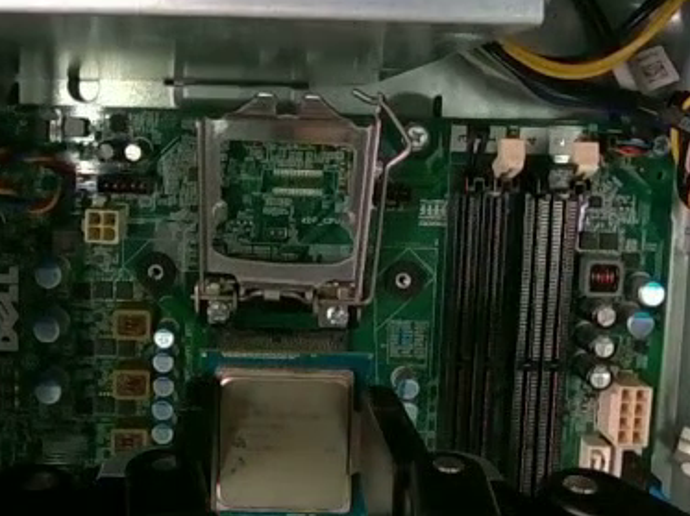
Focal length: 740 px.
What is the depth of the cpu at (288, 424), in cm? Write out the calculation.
Physical span ≈ 3.2 cm
Edge pixels: (286, 511), (290, 368)
Apparent span = sqrt((290 - 286)^2 + (511 - 368)^2) = 143 px
Depth = focal length * physical span / apparent span = 740 * 3.2 / 143 = 16.6 cm
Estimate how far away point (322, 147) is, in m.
0.219
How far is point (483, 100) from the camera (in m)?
0.227
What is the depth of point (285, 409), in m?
0.157
